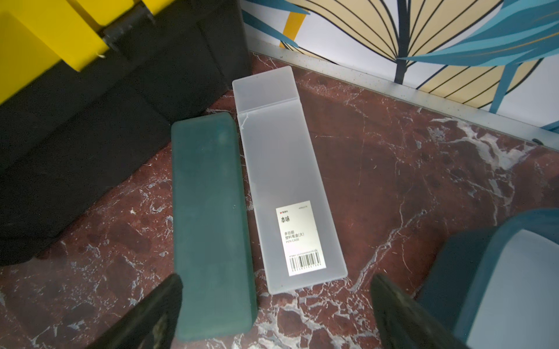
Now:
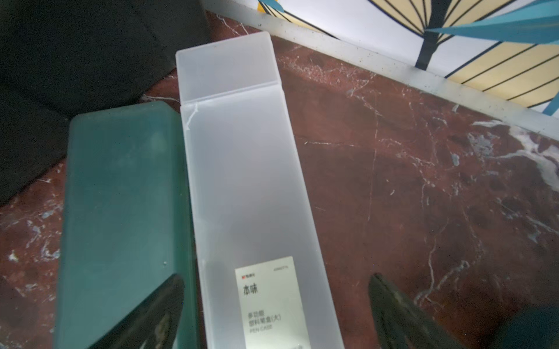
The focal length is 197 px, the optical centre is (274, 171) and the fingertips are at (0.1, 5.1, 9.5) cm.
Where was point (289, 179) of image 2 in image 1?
[306, 157]
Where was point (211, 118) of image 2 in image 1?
[257, 121]
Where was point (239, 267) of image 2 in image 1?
[278, 207]
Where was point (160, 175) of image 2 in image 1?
[228, 157]
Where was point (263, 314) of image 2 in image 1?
[293, 232]
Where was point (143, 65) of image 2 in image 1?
[212, 89]
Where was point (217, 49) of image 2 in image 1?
[258, 78]
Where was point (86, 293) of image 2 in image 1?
[189, 223]
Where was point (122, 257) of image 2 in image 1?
[209, 203]
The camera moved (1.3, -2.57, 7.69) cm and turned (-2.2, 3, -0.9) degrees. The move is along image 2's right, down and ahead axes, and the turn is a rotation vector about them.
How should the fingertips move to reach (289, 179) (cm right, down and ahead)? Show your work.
Same point in image 1: (306, 157)
Lens distortion: small
With the camera's turn undone = (306, 157) rotated by (2.2, -3, 0.9) degrees = (296, 150)
Disparity in y = 150 - 179 = -29 px
Pixels from centre = 150 - 171 = -21 px
Depth = (focal length × move down - pixels from centre × move ahead) / disparity = (197 × (-2.57) - (-21) × 7.69) / (-29) = (-506.29 - (-161.49)) / (-29) = -344.8 / (-29) = 11.9 cm
Right of the camera = (x - centre x) × depth / focal length = (289 - 274) × 11.9 / 197 = 0.9 cm
Down from the camera = (y - centre y) × depth / focal length = (179 - 171) × 11.9 / 197 = 0.5 cm
Offset = (right, down, depth) - fingertips = (0.9, 0.5, 11.9) - (0.1, 5.1, 9.5) = (0.8, -4.6, 2.4) cm
If I closed now, would that point be between the fingertips? no
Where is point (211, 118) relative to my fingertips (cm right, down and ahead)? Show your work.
Same point in image 1: (257, 121)
Lens distortion: small
With the camera's turn undone = (257, 121) rotated by (2.2, -3, 0.9) degrees = (247, 112)
Disparity in x = 247 - 211 = 36 px
Pixels from centre = 247 - 274 = -27 px
Depth = (focal length × move right - pixels from centre × move ahead) / disparity = (197 × 1.3 - (-27) × 7.69) / 36 = (256.1 - (-207.63)) / 36 = 463.73 / 36 = 12.9 cm
Right of the camera ≈ -4.1 cm
Down from the camera ≈ -3.3 cm
Offset = (right, down, depth) - fingertips = (-4.1, -3.3, 12.9) - (0.1, 5.1, 9.5) = (-4.2, -8.4, 3.4) cm
If I closed now, would that point be between the fingertips? no
